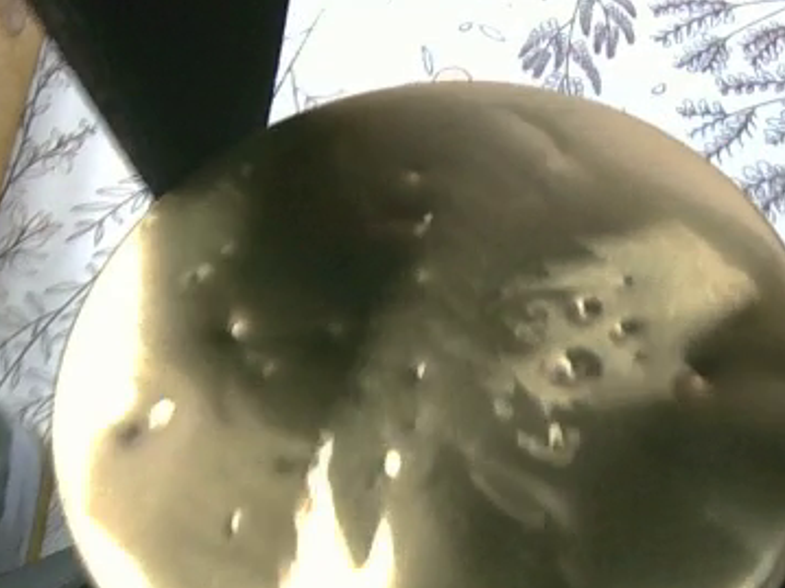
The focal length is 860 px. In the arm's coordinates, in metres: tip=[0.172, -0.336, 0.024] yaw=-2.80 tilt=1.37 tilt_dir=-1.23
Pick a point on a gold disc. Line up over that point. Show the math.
Gold disc: pixel (438, 416)
Where the gripper would land: (484, 505)
Gap right in the picture ≈ -0.005 m
Gap up in the picture ≈ -0.015 m (as if seen from straight overhead; perspective puts the point's pixel above the landing spot)
Picture right, in the arm's axes = (cos(yaw), sin(yaw)) = (cos(-2.80), sin(-2.80)) = (-0.942, -0.335)
Picture up, in the arm's axes = (-sin(yaw), cos(yaw)) = (0.335, -0.942)
Move = gap right × picture right + gap up × picture up = -0.005 × (-0.942, -0.335) + (-0.015) × (0.335, -0.942) = (0.000, 0.016) m
New position = tip + move = (0.172, -0.336) + (0.000, 0.016) = (0.172, -0.320) m
Distance to move = √(0.000² + 0.016²) = 0.016 m
Lined up already (within 0.02 m)? 0.016 < 0.02, so yes
